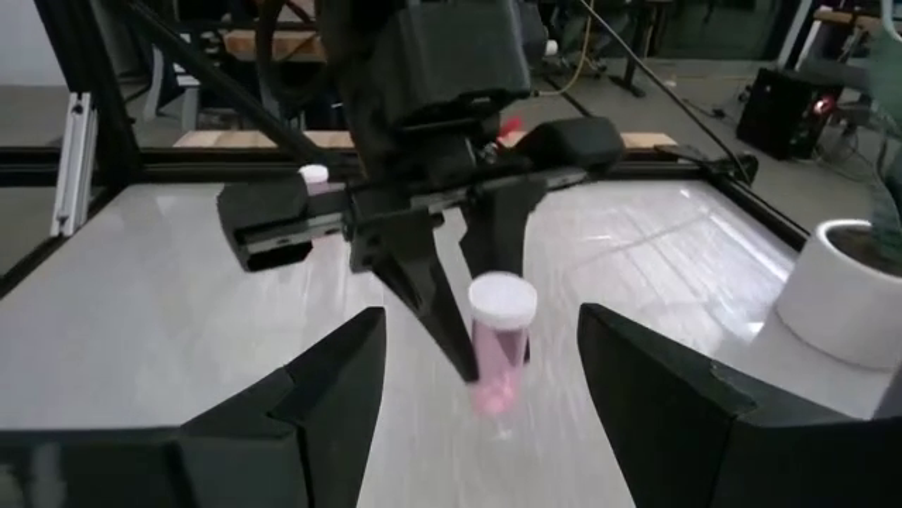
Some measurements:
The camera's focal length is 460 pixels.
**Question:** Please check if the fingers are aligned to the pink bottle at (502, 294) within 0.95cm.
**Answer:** No.

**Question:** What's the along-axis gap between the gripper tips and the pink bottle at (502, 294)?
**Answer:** 2.4in.

